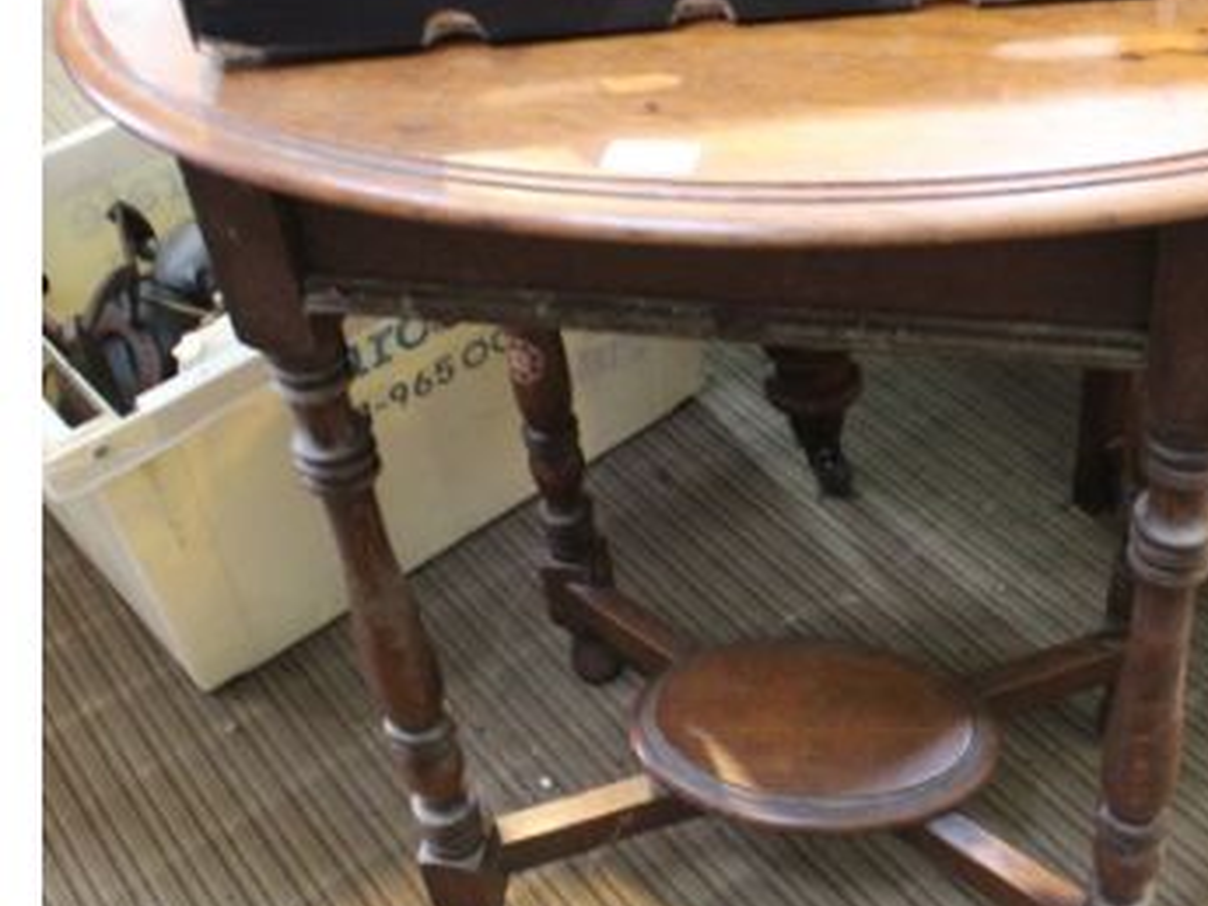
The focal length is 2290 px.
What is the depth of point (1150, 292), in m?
1.37
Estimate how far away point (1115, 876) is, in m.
1.70
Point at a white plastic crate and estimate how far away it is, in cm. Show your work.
Position in the image: (232, 439)
Edges: (50, 432), (688, 397)
Size in the image = sqrt((688 - 50)**2 + (432 - 397)**2) = 639 px
Physical size ~ 59.9 cm
Distance = focal length * physical size / size in the image = 2290 * 59.9 / 639 = 214.7 cm
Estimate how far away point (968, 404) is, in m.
2.53
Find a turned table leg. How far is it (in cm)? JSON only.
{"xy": [1160, 603], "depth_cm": 152.4}
